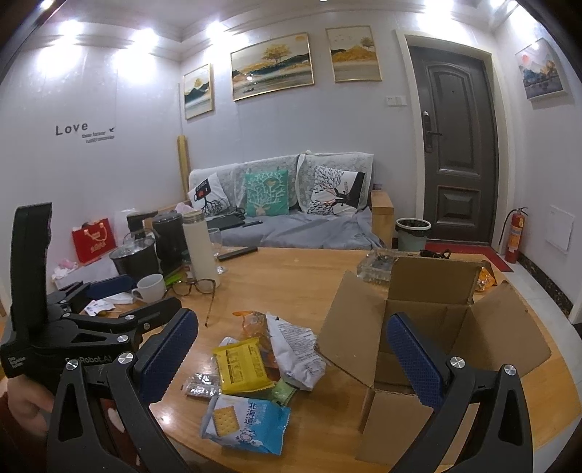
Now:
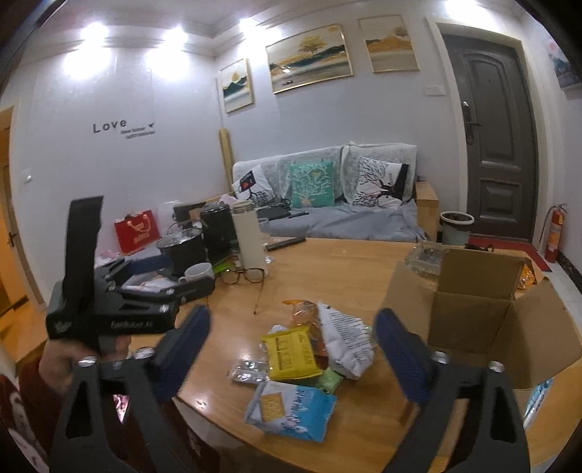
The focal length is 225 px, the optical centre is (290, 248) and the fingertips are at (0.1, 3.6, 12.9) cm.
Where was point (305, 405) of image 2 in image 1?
[258, 418]
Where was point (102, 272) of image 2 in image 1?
[58, 297]
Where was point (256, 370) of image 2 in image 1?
[209, 383]
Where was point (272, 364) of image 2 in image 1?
[223, 377]
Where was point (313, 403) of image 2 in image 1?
[266, 416]
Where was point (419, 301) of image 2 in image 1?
[369, 309]
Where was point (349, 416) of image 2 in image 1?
[306, 428]
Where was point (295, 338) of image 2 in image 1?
[246, 350]
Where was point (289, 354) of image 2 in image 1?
[240, 367]
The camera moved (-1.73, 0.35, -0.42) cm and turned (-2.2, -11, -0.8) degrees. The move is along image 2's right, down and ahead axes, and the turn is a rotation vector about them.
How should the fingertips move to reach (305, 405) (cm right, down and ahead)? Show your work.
Same point in image 1: (258, 418)
Lens distortion: too large to triangulate
Depth: about 22.2 cm
Right of the camera: about 1.8 cm
Down from the camera: about 18.9 cm
From the fingertips = (right, down, depth) - fingertips = (1.8, 18.9, 22.2) - (0.1, 3.6, 12.9) = (1.7, 15.3, 9.3) cm
Between the fingers? no
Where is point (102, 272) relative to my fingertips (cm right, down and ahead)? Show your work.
Same point in image 1: (58, 297)
Lens distortion: too large to triangulate
Depth: about 17.7 cm
Right of the camera: about -20.0 cm
Down from the camera: about 2.6 cm
From the fingertips = (right, down, depth) - fingertips = (-20.0, 2.6, 17.7) - (0.1, 3.6, 12.9) = (-20.1, -1.0, 4.8) cm
Between the fingers? no
